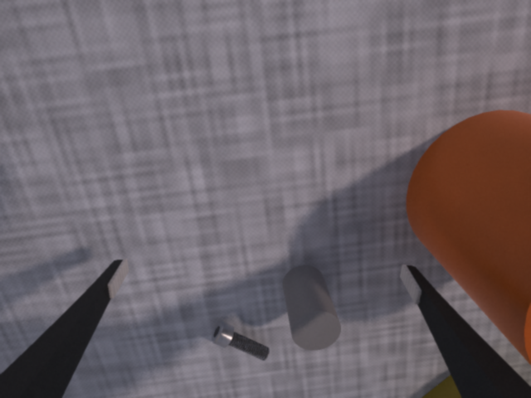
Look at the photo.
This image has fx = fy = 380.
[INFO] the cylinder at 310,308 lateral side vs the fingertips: Right.
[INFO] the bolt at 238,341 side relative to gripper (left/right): Left.
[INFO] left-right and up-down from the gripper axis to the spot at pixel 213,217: Left by 25mm and up by 2mm.
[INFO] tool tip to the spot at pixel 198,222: 52mm.
